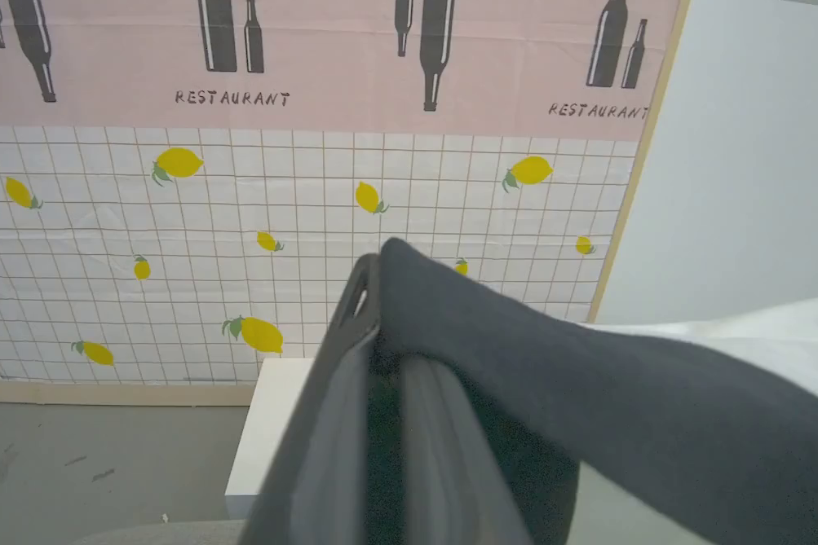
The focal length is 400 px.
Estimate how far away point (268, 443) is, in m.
0.66
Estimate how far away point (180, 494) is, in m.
0.71
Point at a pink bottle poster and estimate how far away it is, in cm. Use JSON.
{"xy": [335, 39], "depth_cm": 58.9}
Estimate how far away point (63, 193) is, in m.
0.67
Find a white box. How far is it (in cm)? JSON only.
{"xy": [266, 439], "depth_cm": 66.3}
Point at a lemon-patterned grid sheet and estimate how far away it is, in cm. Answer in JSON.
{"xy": [254, 228], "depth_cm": 70.8}
